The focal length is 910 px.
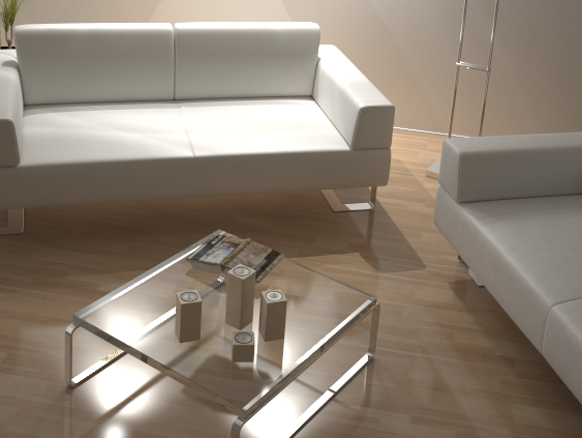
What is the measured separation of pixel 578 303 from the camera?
9.90ft

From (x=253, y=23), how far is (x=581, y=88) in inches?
74.3

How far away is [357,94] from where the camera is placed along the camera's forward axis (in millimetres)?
4031

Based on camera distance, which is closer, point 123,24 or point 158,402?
point 158,402

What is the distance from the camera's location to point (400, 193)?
451 cm

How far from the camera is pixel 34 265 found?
3.73 m

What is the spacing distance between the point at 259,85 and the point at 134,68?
24.1 inches

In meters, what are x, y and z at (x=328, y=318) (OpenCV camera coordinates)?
(0.12, 0.31, 3.11)

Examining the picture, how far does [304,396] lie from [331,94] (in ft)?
5.12

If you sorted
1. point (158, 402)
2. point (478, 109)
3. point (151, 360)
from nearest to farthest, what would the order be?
point (151, 360) < point (158, 402) < point (478, 109)

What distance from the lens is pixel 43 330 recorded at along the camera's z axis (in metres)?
3.38

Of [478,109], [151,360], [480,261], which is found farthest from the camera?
[478,109]

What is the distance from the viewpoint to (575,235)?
339 cm

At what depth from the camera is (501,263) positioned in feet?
10.8

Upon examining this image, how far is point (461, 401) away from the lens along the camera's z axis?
3.20 m

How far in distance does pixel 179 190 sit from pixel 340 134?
0.78 m

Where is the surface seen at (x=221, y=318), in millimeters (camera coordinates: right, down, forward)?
(-223, 308, 3069)

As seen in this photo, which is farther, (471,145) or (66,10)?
(66,10)

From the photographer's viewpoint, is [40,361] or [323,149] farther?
[323,149]

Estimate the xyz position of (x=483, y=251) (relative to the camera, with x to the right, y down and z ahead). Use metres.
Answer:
(0.70, 0.11, 3.42)

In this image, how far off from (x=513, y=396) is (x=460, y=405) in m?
0.20

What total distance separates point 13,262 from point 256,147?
108cm

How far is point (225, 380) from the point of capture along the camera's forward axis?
2.81 meters
